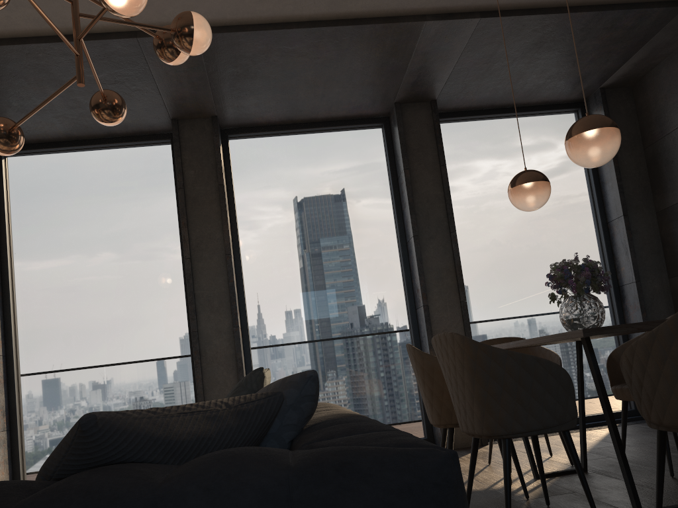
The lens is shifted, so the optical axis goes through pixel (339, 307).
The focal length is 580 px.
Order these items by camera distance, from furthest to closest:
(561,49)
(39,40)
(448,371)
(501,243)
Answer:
(501,243), (561,49), (39,40), (448,371)

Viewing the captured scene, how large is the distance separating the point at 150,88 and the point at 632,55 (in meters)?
3.86

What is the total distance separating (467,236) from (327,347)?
1.63m

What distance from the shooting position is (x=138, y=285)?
16.4 ft

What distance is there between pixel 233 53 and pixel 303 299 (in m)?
2.05

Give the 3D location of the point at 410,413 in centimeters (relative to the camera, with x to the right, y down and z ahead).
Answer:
(62, 92, 507)

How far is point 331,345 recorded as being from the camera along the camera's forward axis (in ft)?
16.7

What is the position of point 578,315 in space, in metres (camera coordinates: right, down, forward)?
(1.17, 0.04, 2.85)

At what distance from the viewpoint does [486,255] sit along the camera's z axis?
5324mm

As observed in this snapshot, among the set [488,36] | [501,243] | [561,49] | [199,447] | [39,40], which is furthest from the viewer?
[501,243]

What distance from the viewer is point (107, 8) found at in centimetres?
221

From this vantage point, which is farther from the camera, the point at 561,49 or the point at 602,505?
the point at 561,49

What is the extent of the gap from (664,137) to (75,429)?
5.43 metres

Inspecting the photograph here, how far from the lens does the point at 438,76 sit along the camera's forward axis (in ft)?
15.5

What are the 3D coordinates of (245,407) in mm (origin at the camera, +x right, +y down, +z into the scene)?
(-211, 224, 1315)

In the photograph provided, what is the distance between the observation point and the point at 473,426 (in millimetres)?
2407

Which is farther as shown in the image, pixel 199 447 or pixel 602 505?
pixel 602 505

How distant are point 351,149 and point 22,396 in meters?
3.52

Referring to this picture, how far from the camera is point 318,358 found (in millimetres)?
5056

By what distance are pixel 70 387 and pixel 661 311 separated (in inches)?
201

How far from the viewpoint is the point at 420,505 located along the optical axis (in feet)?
2.93

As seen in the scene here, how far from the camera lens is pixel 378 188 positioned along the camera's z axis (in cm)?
530

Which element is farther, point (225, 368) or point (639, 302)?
point (639, 302)
